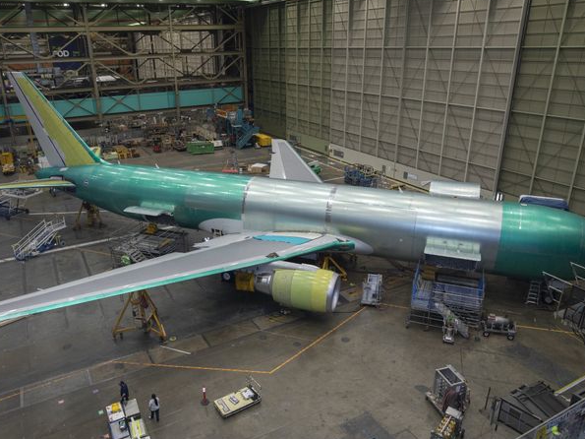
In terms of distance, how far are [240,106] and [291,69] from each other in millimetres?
13613

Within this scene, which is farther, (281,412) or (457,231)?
(457,231)

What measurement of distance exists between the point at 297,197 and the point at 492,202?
9.81 metres

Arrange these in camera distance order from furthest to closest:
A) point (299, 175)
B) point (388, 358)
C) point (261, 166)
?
point (261, 166) > point (299, 175) > point (388, 358)

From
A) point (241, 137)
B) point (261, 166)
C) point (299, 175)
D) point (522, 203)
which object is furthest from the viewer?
point (241, 137)

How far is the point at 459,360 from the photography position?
18494 mm

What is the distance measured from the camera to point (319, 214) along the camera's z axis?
915 inches

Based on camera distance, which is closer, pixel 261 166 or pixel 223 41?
pixel 261 166

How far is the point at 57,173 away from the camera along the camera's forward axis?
1149 inches

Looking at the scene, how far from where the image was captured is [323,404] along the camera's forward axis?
16.1 meters

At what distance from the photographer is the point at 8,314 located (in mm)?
13893

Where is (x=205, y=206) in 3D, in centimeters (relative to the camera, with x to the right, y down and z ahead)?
(-495, -75, 2516)

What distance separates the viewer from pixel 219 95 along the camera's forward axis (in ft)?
213

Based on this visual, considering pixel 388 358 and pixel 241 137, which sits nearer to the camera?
pixel 388 358

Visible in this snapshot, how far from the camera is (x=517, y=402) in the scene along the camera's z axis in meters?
15.4

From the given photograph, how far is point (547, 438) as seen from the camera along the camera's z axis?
38.1 ft

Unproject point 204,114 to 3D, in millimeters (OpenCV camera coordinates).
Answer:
(-13241, -15594, 65938)

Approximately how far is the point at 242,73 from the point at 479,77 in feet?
132

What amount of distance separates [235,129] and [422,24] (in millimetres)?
27414

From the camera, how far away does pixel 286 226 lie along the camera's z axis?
78.4 feet

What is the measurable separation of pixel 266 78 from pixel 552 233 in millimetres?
48850

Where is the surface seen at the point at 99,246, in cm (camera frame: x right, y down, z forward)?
(-1291, 181, 2923)

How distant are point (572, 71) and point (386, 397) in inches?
947
